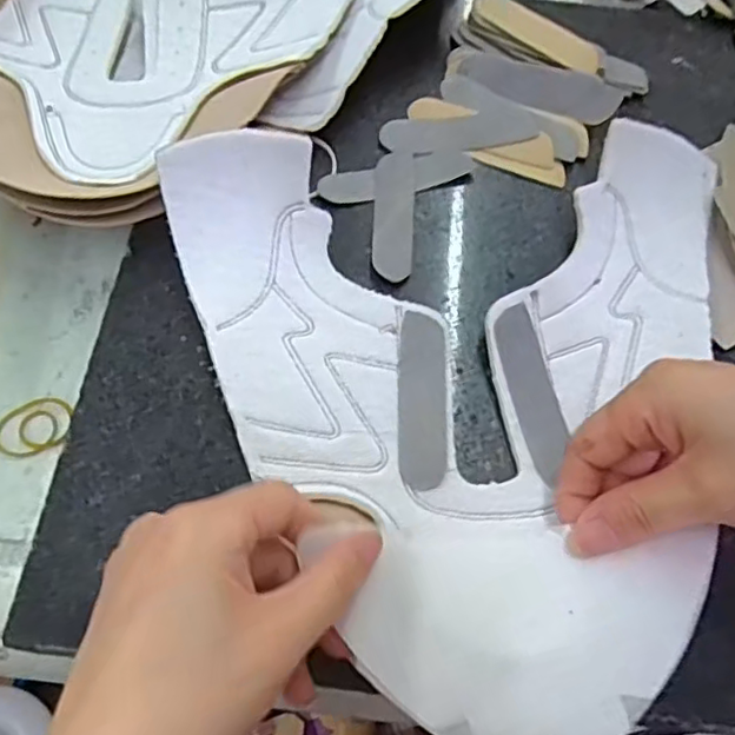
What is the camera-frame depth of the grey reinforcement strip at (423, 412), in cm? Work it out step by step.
Opposite edges: (423, 313), (423, 490)
Real span across the line of sight: about 7.7 cm
Span in the image = 490 - 313 = 177 px
Focal length: about 720 px
Depth = focal length * real span / span in the image = 720 * 7.7 / 177 = 31.3 cm
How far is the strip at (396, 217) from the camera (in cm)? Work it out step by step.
Opposite edges: (395, 153), (391, 283)
Real span across the line of sight: about 6.5 cm
Span in the image = sqrt((395 - 391)^2 + (283 - 153)^2) = 130 px
Depth = focal length * real span / span in the image = 720 * 6.5 / 130 = 36.0 cm
